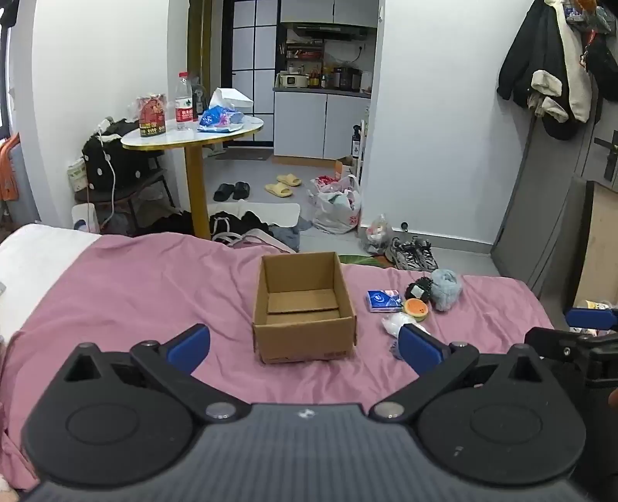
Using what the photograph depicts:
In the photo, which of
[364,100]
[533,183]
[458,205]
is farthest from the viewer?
[364,100]

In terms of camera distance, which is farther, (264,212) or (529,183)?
(264,212)

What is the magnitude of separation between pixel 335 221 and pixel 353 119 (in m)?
1.280

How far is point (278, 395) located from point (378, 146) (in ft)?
4.284

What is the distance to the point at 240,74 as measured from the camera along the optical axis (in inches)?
102.59

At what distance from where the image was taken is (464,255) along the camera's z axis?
1575 millimetres

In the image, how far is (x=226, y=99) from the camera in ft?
2.679

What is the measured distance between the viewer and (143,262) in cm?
64.8

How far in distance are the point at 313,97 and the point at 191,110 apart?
1.750 meters

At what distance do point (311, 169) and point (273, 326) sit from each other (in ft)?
7.673

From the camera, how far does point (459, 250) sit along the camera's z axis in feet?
5.301

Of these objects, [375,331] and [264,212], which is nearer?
[375,331]

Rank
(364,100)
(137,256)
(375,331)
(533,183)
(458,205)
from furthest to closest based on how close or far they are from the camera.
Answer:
(364,100), (458,205), (533,183), (137,256), (375,331)

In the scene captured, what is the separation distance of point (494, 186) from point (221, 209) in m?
1.709

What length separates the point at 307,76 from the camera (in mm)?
2270

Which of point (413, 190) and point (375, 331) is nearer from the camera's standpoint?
point (375, 331)

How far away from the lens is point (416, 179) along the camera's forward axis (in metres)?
1.435

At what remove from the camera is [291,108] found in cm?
236.2

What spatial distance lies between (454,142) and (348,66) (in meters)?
1.661

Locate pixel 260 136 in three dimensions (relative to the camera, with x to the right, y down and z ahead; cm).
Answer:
(-49.1, -137.3, 300.9)

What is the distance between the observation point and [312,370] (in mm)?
446

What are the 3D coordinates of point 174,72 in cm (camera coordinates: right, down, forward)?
(-74.0, -106.2, 126.4)

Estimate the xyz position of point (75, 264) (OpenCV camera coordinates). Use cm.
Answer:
(-64.4, 1.7, 62.1)
